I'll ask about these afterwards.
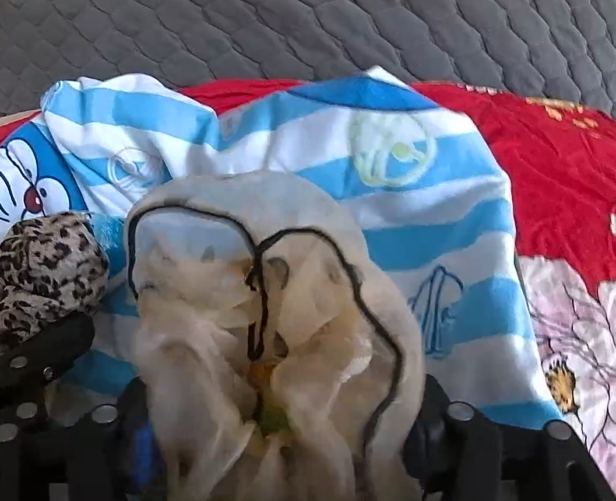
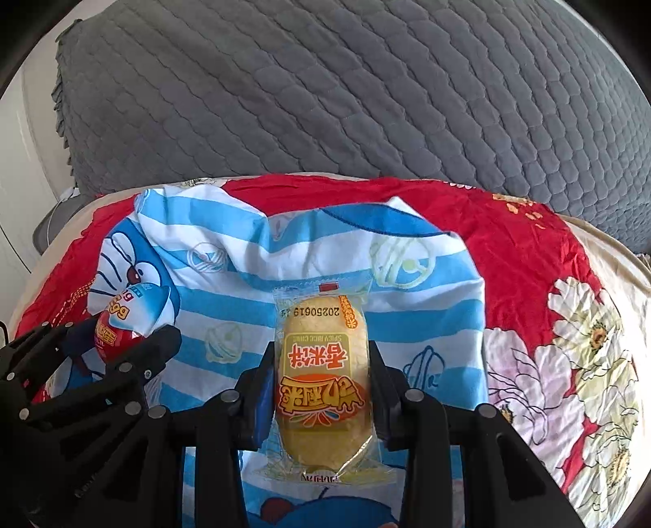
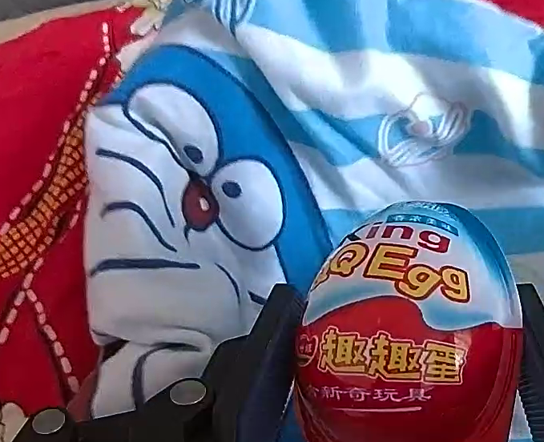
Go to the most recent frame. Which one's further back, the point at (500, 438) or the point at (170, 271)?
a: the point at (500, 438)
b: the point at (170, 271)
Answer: b
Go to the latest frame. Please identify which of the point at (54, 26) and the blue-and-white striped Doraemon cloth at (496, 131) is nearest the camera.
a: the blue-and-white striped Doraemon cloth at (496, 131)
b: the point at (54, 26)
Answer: a
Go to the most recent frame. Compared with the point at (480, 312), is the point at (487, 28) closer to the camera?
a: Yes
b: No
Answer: b
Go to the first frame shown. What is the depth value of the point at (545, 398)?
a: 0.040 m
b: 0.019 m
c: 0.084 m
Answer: c
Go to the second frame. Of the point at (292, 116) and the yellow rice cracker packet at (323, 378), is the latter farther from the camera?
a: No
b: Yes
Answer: a
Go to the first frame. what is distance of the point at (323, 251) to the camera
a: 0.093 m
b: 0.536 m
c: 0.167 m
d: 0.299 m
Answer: a
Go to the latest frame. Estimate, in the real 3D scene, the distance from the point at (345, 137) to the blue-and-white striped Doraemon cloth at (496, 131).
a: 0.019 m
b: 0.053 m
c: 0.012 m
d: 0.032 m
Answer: b
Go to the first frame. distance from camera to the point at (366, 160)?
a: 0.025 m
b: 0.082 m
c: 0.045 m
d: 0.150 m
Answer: d
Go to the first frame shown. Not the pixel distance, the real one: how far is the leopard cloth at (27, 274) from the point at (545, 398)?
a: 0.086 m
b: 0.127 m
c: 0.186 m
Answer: c
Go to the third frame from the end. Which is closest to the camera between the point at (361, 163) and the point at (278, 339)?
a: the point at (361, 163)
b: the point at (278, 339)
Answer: b
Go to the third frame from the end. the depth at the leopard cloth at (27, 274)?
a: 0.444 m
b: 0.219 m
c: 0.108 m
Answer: c
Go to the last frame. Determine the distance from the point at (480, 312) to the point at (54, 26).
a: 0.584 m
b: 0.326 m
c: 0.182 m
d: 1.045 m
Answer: b
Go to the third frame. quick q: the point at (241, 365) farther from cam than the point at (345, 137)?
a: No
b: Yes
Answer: a
